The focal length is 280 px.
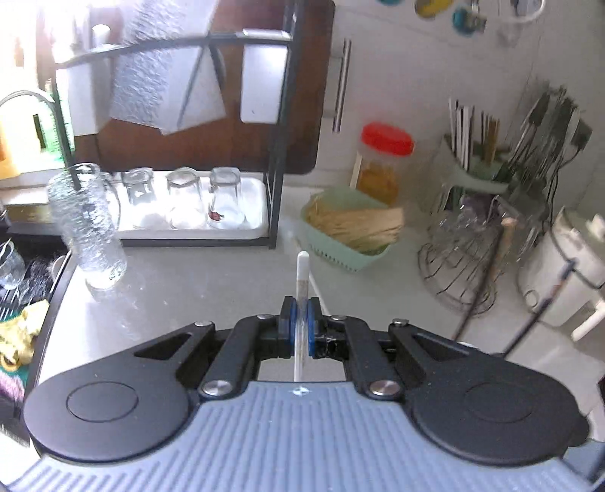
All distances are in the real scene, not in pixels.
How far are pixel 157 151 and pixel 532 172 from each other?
80.1cm

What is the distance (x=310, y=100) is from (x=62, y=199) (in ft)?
1.216

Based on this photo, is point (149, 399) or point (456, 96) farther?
point (456, 96)

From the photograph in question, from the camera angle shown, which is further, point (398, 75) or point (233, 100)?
point (398, 75)

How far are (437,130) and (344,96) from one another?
0.213 meters

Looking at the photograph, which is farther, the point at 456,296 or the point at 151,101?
the point at 456,296

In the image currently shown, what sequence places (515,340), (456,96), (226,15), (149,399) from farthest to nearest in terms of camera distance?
(456,96) > (515,340) > (226,15) > (149,399)

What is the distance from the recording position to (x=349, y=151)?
1.738 feet

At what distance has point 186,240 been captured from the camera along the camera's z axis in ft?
1.348

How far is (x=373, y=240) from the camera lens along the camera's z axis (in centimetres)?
40.3

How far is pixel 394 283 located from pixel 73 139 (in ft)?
1.749

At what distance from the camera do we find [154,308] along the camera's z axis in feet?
1.093

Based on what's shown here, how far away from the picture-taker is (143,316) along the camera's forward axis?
12.64 inches

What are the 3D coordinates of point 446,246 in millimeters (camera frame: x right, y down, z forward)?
(280, 14, 501)

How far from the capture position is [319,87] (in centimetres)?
39.0

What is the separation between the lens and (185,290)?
364mm

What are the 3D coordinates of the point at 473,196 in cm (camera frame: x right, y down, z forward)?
(28.3, -7.1, 40.5)

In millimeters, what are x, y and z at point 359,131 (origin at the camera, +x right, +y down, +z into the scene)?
(106, -201, 497)

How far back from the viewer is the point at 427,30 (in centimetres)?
36.3

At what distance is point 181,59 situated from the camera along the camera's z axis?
0.801 feet

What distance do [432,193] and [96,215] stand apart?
55.8 cm

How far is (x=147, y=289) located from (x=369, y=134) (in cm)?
41.8

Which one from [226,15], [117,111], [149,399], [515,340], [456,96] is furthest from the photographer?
[456,96]
